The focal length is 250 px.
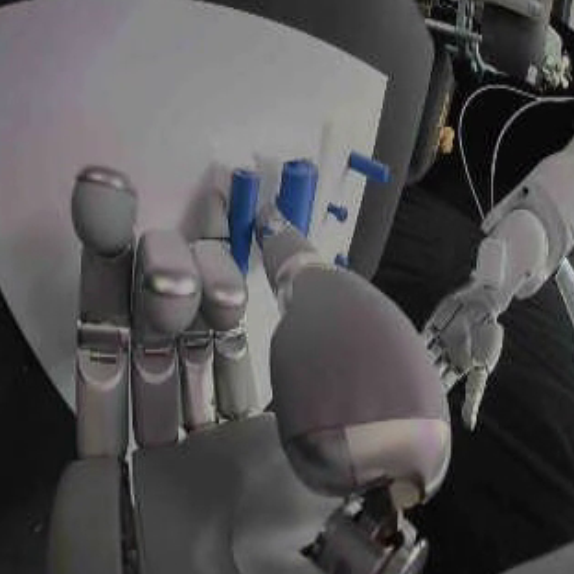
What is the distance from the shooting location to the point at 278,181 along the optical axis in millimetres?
170

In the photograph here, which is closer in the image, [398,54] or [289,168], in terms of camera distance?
[289,168]

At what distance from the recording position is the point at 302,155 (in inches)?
7.15

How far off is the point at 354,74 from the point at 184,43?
0.587 feet

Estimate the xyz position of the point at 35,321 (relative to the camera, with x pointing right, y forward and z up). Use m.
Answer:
(-0.107, 0.071, -0.013)

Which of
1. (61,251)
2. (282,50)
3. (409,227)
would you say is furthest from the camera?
(409,227)

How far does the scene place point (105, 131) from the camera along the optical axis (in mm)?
71

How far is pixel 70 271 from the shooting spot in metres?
0.079

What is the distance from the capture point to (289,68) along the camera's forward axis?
0.134 metres

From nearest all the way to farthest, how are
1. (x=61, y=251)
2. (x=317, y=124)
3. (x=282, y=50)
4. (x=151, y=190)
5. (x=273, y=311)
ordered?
1. (x=61, y=251)
2. (x=151, y=190)
3. (x=282, y=50)
4. (x=317, y=124)
5. (x=273, y=311)

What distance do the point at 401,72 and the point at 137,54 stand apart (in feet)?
1.302

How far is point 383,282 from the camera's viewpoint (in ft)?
4.662

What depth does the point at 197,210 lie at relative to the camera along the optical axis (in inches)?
4.96

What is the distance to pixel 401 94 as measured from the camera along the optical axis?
0.346m

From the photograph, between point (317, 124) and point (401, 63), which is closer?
point (317, 124)

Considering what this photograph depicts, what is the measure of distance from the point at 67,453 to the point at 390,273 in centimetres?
160.3

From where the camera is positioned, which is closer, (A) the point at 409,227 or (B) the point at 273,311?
(B) the point at 273,311

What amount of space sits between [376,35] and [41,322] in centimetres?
34.2

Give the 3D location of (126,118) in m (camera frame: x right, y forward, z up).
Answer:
(-0.063, 0.075, 0.054)

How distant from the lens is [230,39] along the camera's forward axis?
0.095 metres

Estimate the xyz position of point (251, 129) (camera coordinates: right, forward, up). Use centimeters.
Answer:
(-2.0, 13.2, 7.4)

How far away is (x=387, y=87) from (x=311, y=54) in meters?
0.204

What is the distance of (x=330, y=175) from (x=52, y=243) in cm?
22.1
